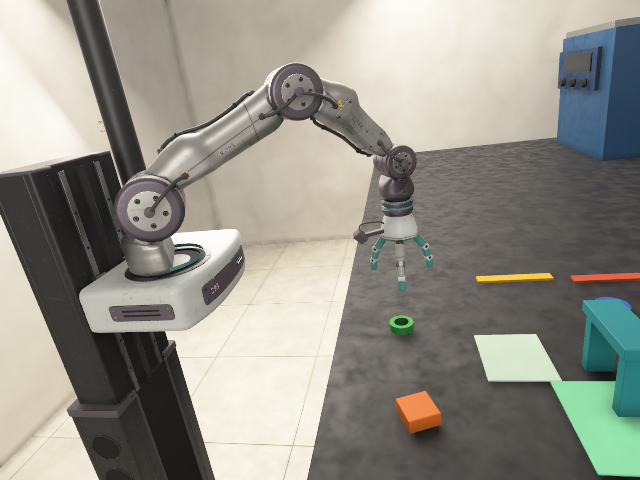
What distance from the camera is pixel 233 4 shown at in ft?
10.947

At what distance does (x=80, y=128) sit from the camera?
2406 mm

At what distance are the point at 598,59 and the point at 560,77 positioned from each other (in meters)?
0.459

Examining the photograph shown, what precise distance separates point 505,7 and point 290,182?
2.173m

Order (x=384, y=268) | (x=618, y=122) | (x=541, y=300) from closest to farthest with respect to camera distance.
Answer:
(x=541, y=300) → (x=384, y=268) → (x=618, y=122)

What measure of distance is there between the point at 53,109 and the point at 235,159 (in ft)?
5.646

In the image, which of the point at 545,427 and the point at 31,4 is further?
the point at 31,4

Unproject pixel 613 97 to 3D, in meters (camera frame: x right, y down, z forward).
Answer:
(1.382, -0.671, 1.933)

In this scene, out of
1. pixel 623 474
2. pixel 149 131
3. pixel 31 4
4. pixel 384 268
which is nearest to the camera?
pixel 623 474

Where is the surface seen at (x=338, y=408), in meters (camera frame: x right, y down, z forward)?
(0.032, 0.295, 0.717)

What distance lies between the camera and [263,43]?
3.407 m

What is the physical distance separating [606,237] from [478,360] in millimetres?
735

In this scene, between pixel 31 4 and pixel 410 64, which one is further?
pixel 410 64

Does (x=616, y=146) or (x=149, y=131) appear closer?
(x=616, y=146)

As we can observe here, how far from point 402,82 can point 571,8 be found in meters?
1.274

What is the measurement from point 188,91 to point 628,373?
3.781 metres

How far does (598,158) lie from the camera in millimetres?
2075

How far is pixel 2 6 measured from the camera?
1971 millimetres

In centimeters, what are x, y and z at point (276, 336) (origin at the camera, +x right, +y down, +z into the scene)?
(-26.5, 58.9, 250.4)

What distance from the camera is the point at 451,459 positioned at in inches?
23.39

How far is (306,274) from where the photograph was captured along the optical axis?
3.285m

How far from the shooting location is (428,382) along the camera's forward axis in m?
0.748

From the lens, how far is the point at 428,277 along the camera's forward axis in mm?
1130
